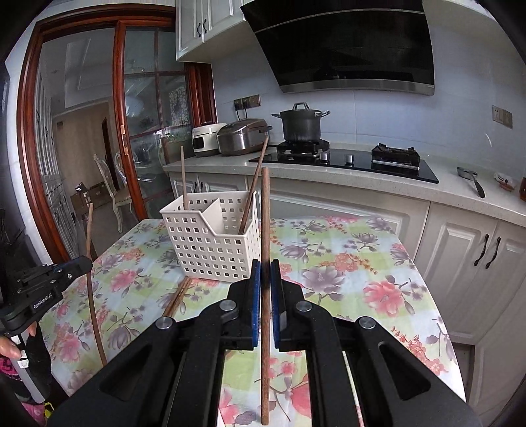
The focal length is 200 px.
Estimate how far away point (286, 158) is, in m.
0.895
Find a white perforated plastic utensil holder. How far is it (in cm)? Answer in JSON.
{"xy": [209, 248], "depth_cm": 32.4}
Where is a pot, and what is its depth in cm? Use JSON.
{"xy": [302, 126], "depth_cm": 86.4}
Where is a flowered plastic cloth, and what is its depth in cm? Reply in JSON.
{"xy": [351, 266], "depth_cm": 36.3}
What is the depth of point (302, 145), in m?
0.898
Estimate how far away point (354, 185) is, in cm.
59.8
